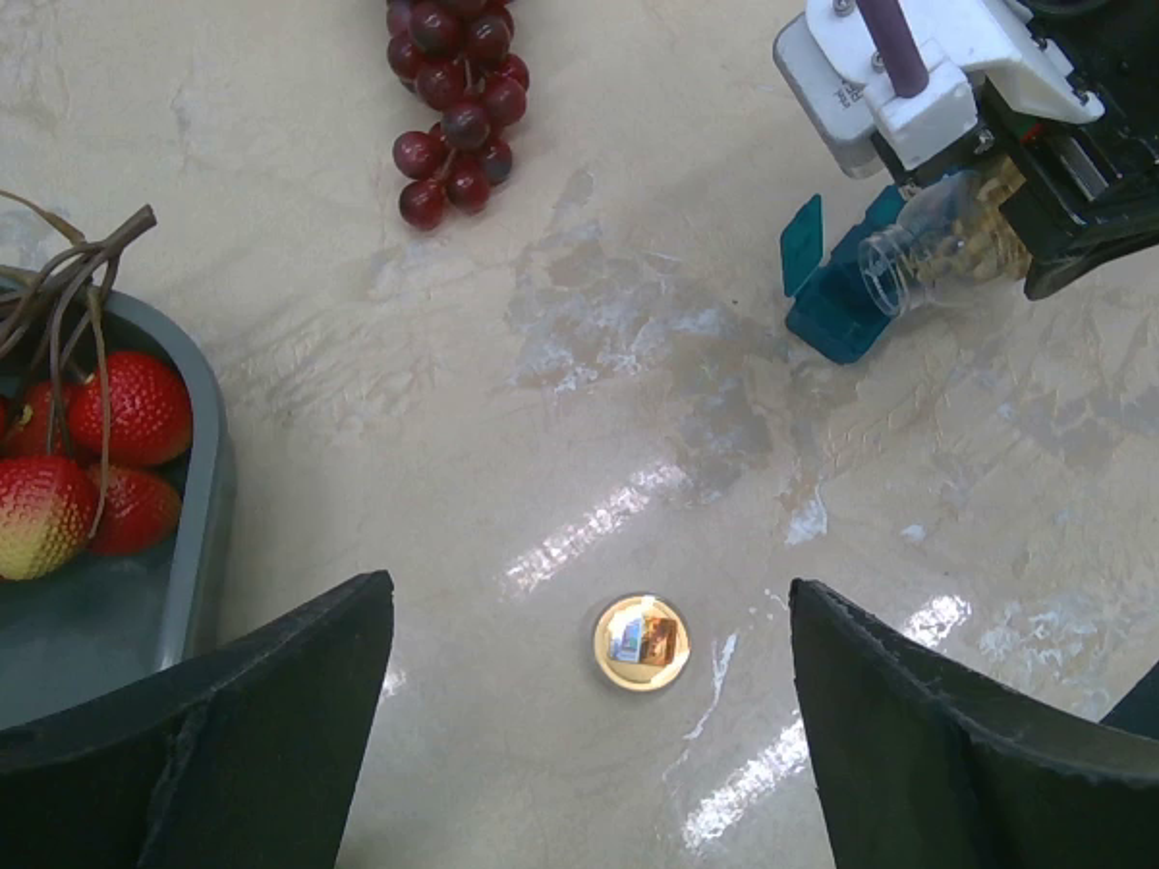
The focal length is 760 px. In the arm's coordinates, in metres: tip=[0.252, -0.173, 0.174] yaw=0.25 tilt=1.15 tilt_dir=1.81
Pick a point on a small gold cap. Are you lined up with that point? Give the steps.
Small gold cap: at (640, 642)
Spot straight below the gripper: (586, 652)
Offset right in the image ≈ 0.020 m
Offset up in the image ≈ 0.003 m
Image right, in the arm's axes = (cos(yaw), sin(yaw)) = (cos(0.25), sin(0.25)) = (0.969, 0.247)
Image up, in the arm's axes = (-sin(yaw), cos(yaw)) = (-0.247, 0.969)
Move = offset right * image right + offset up * image up = 0.020 * (0.969, 0.247) + 0.003 * (-0.247, 0.969) = (0.019, 0.008) m
Goal = tip + move = (0.252, -0.173) + (0.019, 0.008) = (0.271, -0.165) m
Distance to move = sqrt(0.019^2 + 0.008^2) = 0.021 m
Lined up (within 0.02 m)? 0.021 >= 0.02, so no
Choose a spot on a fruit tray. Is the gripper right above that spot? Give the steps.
Fruit tray: at (194, 522)
Spot straight below the gripper: (586, 652)
Offset right in the image ≈ -0.127 m
Offset up in the image ≈ 0.035 m
Image right, in the arm's axes = (cos(yaw), sin(yaw)) = (cos(0.25), sin(0.25)) = (0.969, 0.247)
Image up, in the arm's axes = (-sin(yaw), cos(yaw)) = (-0.247, 0.969)
Move = offset right * image right + offset up * image up = -0.127 * (0.969, 0.247) + 0.035 * (-0.247, 0.969) = (-0.132, 0.003) m
Goal = tip + move = (0.252, -0.173) + (-0.132, 0.003) = (0.120, -0.170) m
Distance to move = sqrt((-0.132)^2 + 0.003^2) = 0.132 m
Lined up (within 0.02 m)? 0.132 >= 0.02, so no
